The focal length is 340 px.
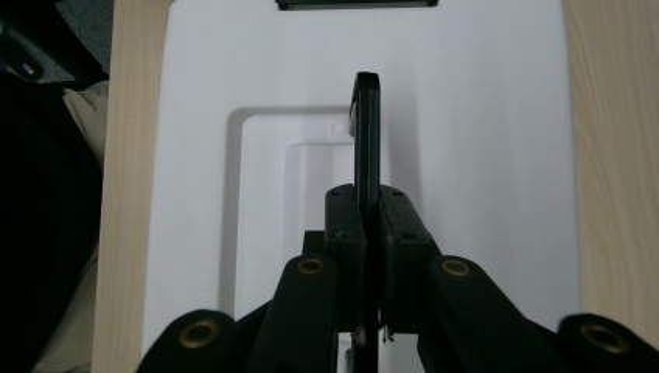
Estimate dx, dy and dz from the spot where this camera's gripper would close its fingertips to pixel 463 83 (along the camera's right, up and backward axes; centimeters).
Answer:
(6.3, 6.3, -6.5)

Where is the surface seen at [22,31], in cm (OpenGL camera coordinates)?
(-44.1, 22.5, -48.5)

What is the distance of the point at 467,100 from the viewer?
0.580 ft

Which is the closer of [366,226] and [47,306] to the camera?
[366,226]

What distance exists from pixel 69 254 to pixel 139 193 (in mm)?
146

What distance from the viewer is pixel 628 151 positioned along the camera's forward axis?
13.08 inches

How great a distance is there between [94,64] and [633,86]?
2.525 ft

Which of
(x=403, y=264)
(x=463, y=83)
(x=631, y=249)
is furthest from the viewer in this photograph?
(x=631, y=249)

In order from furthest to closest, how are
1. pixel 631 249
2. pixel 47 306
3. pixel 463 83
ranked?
pixel 47 306, pixel 631 249, pixel 463 83

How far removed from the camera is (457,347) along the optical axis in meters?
0.06

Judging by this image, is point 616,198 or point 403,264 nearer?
point 403,264

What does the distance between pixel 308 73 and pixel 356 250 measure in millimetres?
139

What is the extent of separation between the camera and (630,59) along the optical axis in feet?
1.13

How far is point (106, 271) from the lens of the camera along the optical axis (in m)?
0.33

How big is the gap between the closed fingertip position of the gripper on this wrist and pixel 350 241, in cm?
3.6

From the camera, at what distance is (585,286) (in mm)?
319

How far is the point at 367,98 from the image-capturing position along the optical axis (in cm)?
9.9

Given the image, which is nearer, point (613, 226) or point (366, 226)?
point (366, 226)

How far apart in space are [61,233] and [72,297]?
84 millimetres

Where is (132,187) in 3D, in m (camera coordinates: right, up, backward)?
(-0.200, 0.000, -0.344)

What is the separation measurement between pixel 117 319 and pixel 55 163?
0.21 meters

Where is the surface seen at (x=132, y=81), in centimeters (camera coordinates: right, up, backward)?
(-21.0, 11.4, -36.0)

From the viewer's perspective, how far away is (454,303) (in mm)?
60

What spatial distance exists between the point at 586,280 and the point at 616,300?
0.03 meters

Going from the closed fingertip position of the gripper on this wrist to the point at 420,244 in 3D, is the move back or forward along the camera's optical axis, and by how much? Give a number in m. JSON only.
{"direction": "back", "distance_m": 0.037}

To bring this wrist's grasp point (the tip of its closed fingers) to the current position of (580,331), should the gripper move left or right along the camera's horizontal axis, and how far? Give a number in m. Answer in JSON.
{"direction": "right", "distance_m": 0.033}

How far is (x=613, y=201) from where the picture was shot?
327 mm
